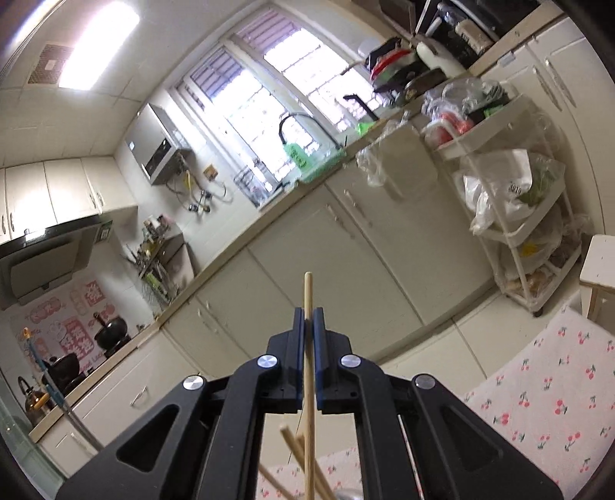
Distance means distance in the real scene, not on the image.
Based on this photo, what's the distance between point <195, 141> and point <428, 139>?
Approximately 147.4 cm
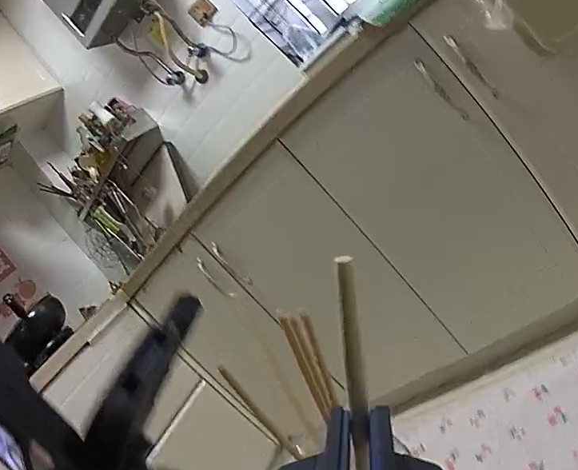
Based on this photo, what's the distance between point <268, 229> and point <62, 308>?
Approximately 86.3 cm
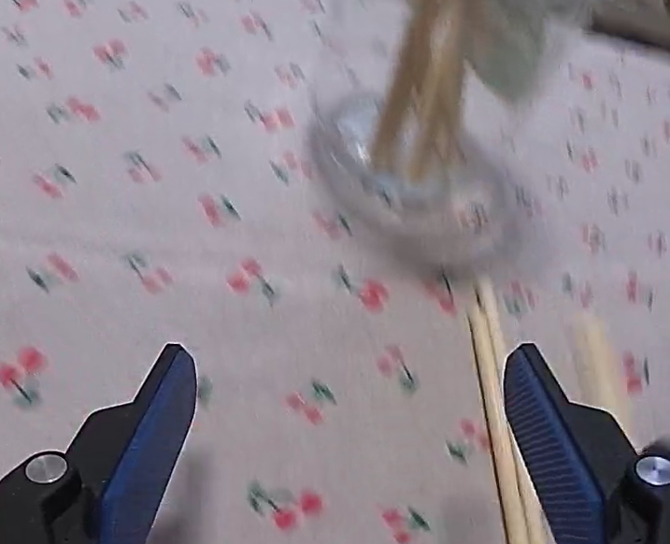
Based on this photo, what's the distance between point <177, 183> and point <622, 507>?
Approximately 17.3 cm
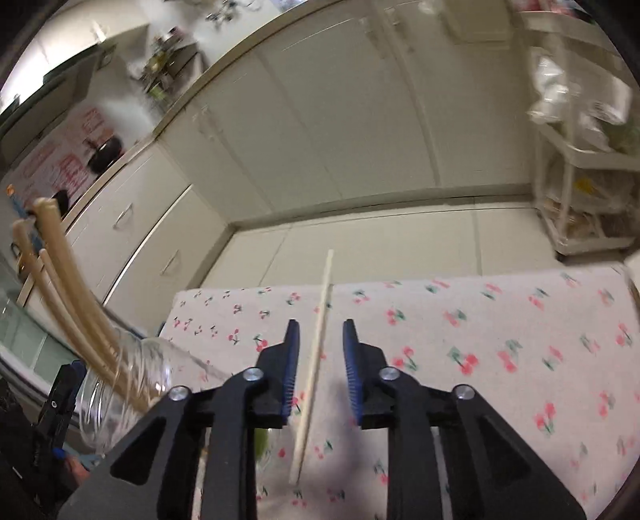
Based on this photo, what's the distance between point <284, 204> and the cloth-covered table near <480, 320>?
Approximately 107.2 cm
